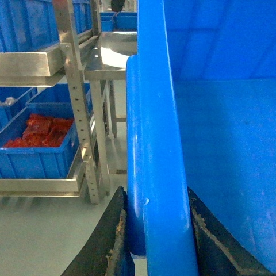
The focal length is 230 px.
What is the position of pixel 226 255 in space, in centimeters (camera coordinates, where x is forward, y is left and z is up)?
(6.2, -2.4, -3.2)

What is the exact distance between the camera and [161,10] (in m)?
0.124

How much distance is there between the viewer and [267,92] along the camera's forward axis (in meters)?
0.293

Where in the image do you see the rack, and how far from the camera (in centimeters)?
[42,185], 99.2 centimeters

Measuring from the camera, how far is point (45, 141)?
113.4cm

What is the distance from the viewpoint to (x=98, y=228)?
7.2 centimetres

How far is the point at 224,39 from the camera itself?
0.740 ft

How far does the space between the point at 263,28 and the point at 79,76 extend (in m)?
0.708

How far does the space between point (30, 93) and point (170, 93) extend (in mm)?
1687

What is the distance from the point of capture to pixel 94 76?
2.942ft

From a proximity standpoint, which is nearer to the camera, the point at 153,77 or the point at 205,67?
the point at 153,77

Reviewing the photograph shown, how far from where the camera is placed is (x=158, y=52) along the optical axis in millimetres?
110

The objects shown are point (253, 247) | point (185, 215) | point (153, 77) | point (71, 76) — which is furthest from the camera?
point (71, 76)

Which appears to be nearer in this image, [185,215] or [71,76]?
[185,215]

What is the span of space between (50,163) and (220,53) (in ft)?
2.834

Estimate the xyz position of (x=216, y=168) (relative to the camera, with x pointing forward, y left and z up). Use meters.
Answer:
(0.253, -0.085, -0.033)

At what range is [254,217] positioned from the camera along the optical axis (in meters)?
0.226

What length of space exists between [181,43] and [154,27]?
0.429ft
